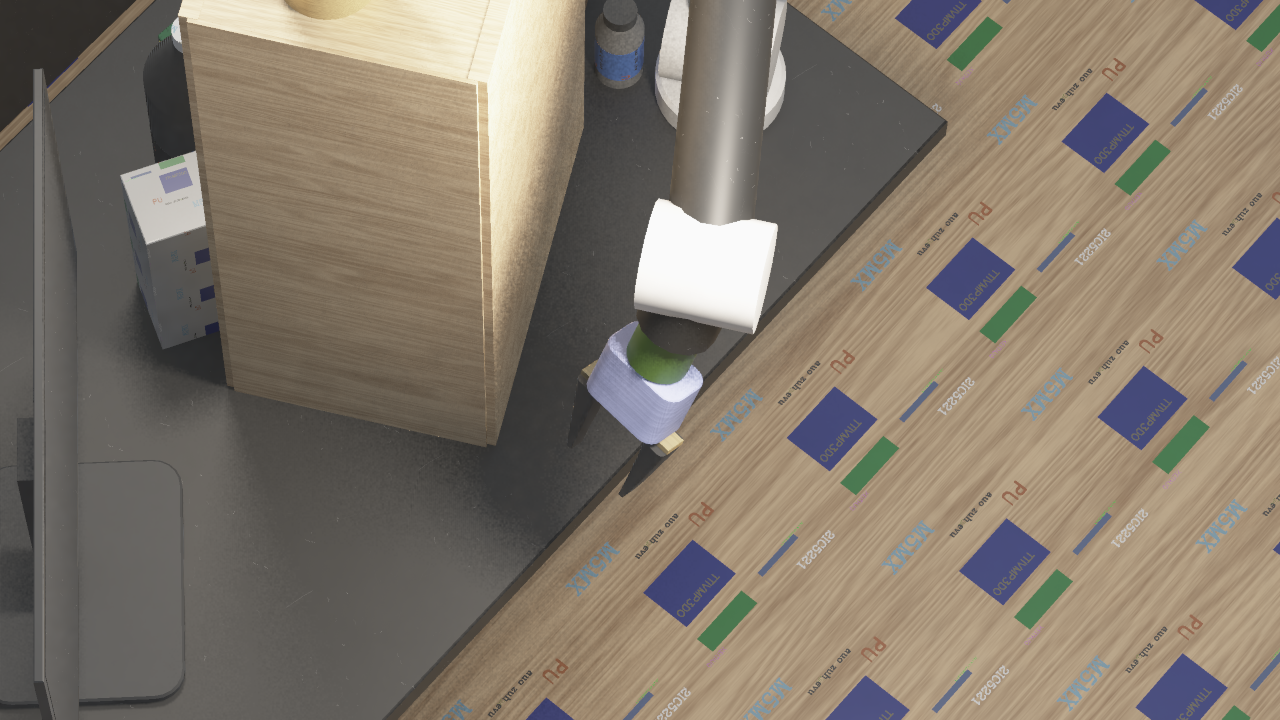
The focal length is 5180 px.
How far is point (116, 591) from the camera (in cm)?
438.2
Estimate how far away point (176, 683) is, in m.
4.347
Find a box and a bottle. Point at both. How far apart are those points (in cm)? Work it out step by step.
Box: at (171, 248), depth ≈ 433.0 cm
Bottle: at (619, 44), depth ≈ 453.9 cm
Offset across the image ≈ 41.6 cm
Depth offset = 453.9 - 433.0 = 20.9 cm
Distance = √(offset across the image² + depth offset²) = √(41.6² + 20.9²) = 46.6 cm
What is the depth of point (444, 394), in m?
4.378
